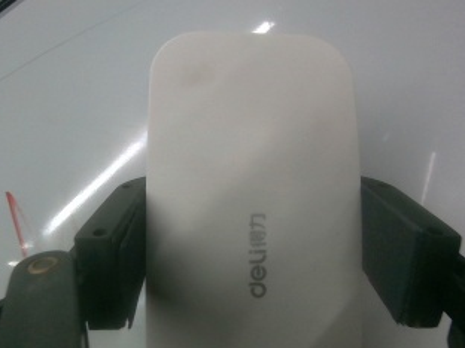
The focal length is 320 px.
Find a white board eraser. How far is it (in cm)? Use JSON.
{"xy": [254, 197], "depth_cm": 9.1}
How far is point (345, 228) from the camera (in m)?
0.092
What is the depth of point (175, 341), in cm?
8.6
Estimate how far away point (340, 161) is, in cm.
9.4
